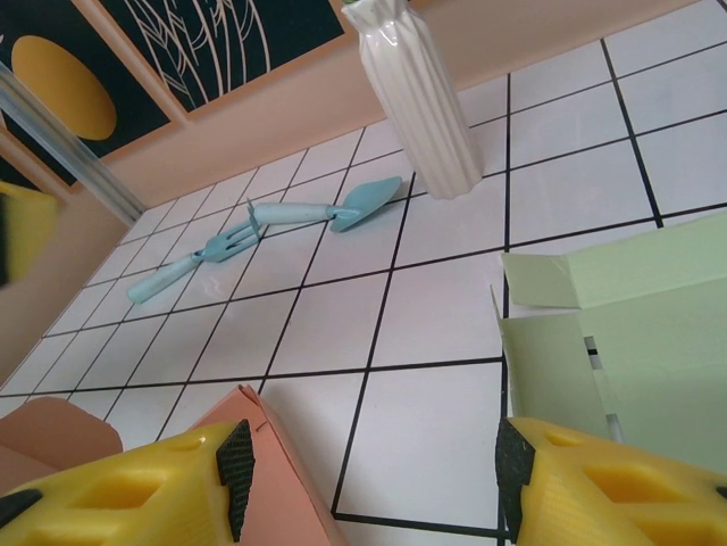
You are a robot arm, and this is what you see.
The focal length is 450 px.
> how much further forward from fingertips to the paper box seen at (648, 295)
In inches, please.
6.0
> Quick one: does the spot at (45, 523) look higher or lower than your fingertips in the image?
lower
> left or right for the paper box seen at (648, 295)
right
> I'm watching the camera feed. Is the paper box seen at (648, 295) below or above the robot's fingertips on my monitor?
above
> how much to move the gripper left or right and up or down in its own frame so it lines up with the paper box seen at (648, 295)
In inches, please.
6.2 to the right and 1.9 down
